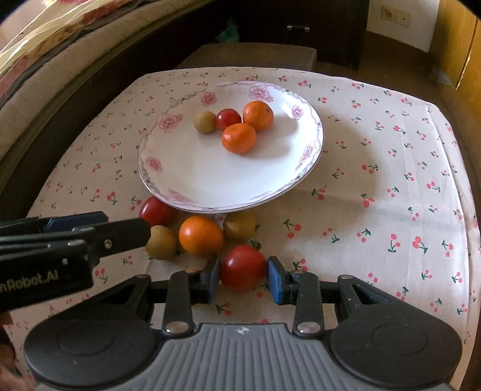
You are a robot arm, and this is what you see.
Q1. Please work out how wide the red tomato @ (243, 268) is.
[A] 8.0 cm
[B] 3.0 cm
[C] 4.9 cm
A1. B

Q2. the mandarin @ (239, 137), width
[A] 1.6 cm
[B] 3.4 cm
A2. B

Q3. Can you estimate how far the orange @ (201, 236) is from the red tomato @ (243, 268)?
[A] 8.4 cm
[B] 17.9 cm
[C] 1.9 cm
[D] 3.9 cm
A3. D

